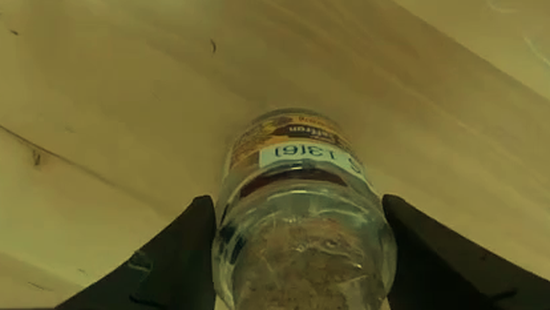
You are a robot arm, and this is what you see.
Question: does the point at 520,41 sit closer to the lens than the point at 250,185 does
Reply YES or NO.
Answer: NO.

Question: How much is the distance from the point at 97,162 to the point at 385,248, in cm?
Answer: About 10 cm.

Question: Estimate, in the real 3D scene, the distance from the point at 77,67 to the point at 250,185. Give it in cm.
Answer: About 7 cm.

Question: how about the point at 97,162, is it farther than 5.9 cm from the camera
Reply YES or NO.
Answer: YES.

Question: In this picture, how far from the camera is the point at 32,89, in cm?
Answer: About 13 cm.

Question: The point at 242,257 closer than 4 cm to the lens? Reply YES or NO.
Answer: NO.

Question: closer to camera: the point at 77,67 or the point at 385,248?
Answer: The point at 385,248.

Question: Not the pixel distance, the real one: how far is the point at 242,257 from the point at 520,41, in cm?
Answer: About 10 cm.

